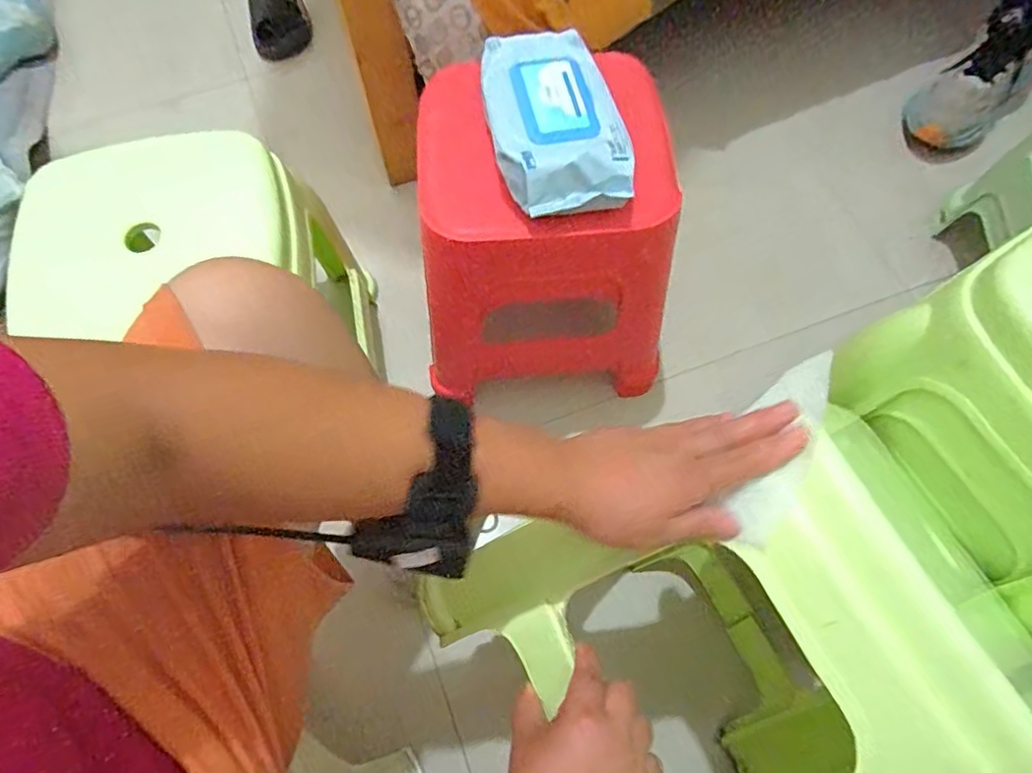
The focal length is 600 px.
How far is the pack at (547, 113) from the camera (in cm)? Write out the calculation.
Opposite edges: (552, 32), (552, 217)
Physical span: about 16.9 cm
Span in pixels = 217 - 32 = 185 px
Distance from the camera = focal length * physical span / span in pixels = 600 * 16.9 / 185 = 54.8 cm
